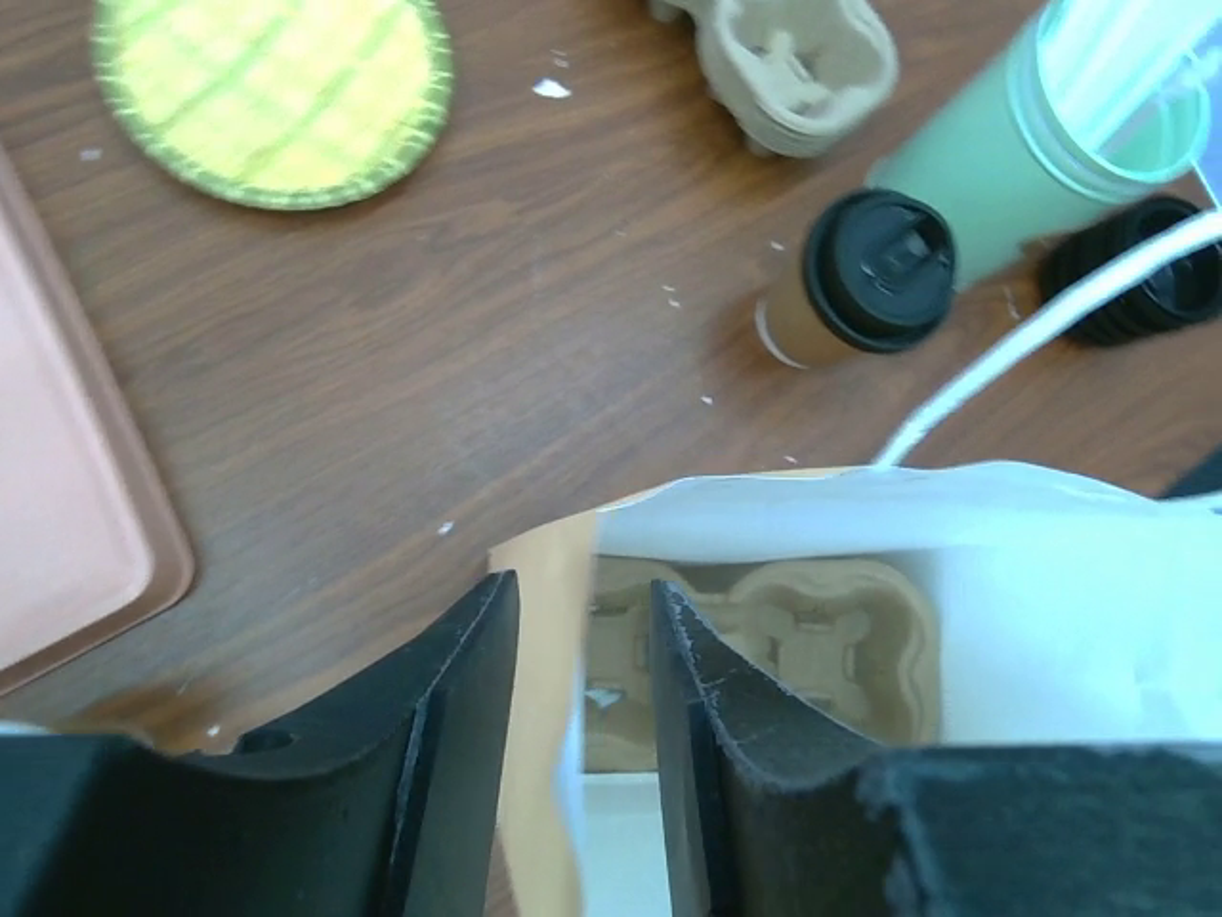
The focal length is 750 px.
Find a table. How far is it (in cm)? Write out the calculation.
Pixel: (478, 383)
Edges: (119, 374), (948, 374)
Size in pixels = 948 - 119 = 829 px
Actual size ≈ 49.8 cm
Depth = focal length · actual size / size in pixels = 750 · 49.8 / 829 = 45.1 cm
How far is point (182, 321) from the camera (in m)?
0.393
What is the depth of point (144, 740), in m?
0.361
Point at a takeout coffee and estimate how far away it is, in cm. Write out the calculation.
Pixel: (869, 277)
Edges: (812, 368), (923, 206)
Size in pixels = √((923 - 812)² + (368 - 206)²) = 196 px
Actual size ≈ 10.8 cm
Depth = focal length · actual size / size in pixels = 750 · 10.8 / 196 = 41.3 cm
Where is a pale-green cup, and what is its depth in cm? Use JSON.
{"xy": [993, 163], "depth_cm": 39.9}
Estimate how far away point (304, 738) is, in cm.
7.0
